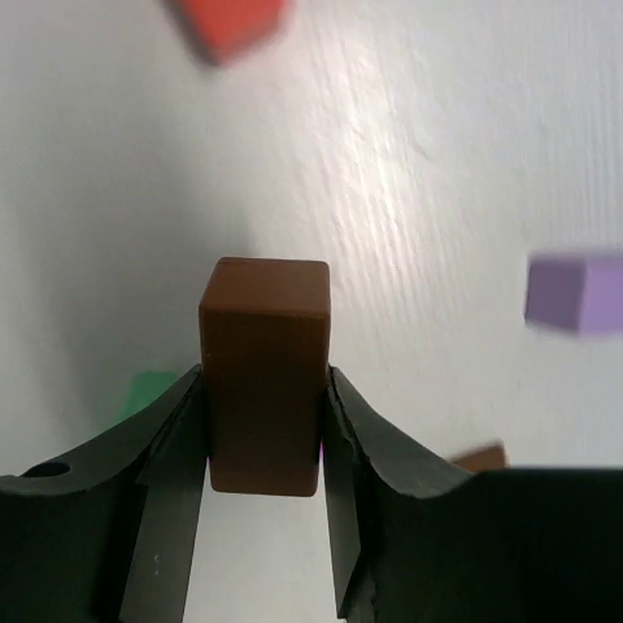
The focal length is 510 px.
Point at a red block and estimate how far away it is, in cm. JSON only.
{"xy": [226, 25], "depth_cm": 15.9}
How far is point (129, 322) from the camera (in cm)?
21.3
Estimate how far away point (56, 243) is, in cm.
20.2
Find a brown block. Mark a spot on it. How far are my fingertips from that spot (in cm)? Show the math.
Where the fingertips would meet: pixel (267, 376), depth ≈ 14.9 cm
Brown block: pixel (266, 308), depth ≈ 11.6 cm
Forward = object depth - fingertip depth = 11.6 - 14.9 = -3.3 cm
Right of the fingertips ≈ 0.1 cm
Down from the fingertips ≈ -1.9 cm
Straight-line distance = √(forward² + right² + down²) = √((-3.3)² + 0.1² + (-1.9)²) = 3.8 cm
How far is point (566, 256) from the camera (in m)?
0.220
